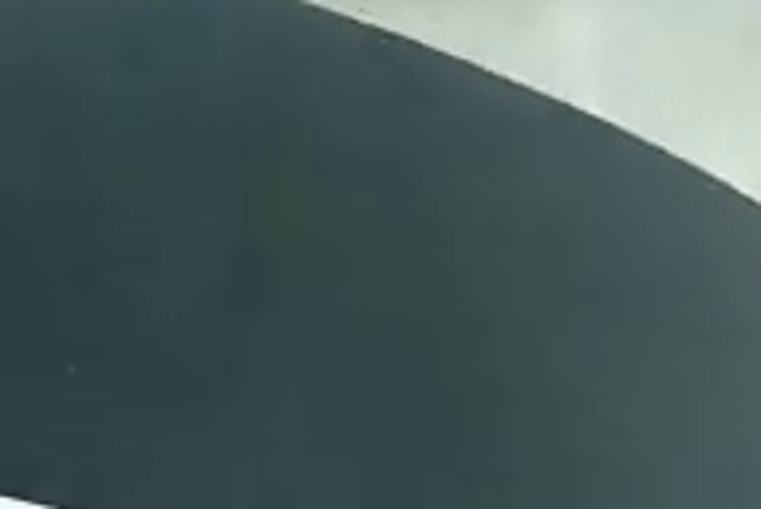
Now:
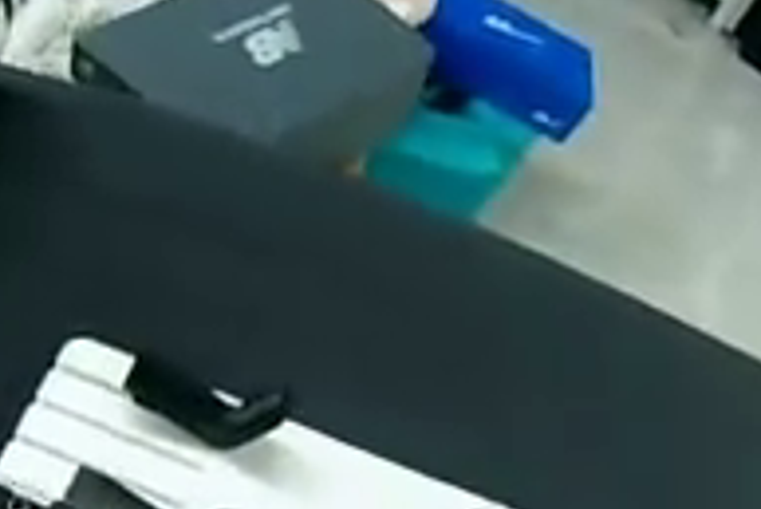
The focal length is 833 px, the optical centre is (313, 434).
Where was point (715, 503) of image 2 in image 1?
[494, 403]
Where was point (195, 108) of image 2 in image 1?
out of view
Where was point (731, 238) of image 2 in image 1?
out of view
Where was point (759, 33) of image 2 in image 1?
out of view
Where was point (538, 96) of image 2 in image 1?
out of view
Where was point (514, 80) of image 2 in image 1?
out of view
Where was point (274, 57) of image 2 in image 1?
out of view
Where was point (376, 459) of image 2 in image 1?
out of view
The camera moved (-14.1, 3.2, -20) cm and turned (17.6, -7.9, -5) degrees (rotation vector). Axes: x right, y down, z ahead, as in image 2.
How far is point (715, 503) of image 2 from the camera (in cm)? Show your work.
In image 1: (494, 403)
Lens distortion: too large to triangulate
Estimated depth ≈ 42.9 cm
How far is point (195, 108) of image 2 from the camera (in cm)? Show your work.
In image 1: out of view, so can't triangulate
Estimated depth ≈ 66.4 cm
